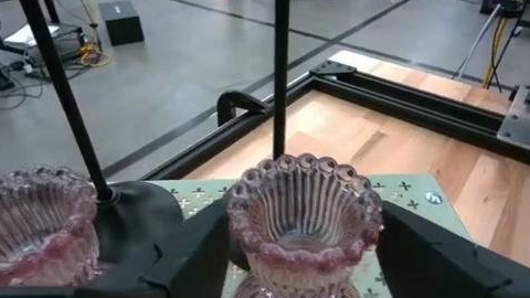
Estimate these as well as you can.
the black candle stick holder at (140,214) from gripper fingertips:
0.102 metres.
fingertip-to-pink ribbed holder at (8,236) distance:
0.081 metres.
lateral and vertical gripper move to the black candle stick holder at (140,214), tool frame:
Left 0.075 metres, then down 0.034 metres.
